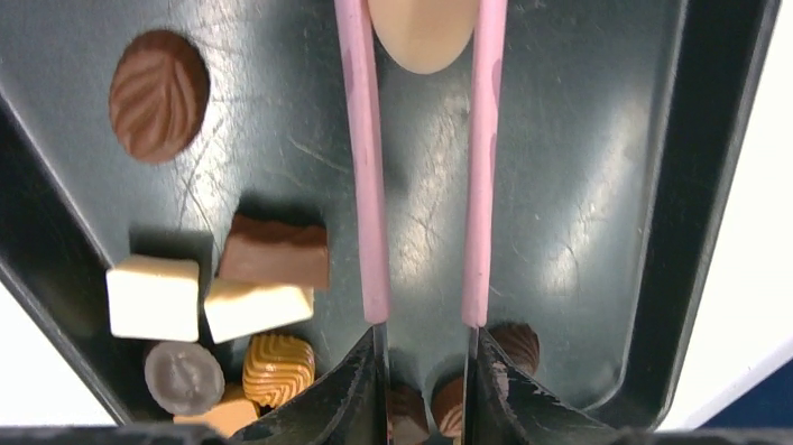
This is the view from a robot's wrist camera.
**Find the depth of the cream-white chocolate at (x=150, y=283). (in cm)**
Approx. 15.7 cm.

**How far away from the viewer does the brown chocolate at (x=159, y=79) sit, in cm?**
Approx. 12.7 cm.

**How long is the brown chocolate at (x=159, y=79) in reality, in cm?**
Approx. 3.7 cm.

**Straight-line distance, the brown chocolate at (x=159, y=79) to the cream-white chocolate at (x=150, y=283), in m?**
Approx. 0.066 m.

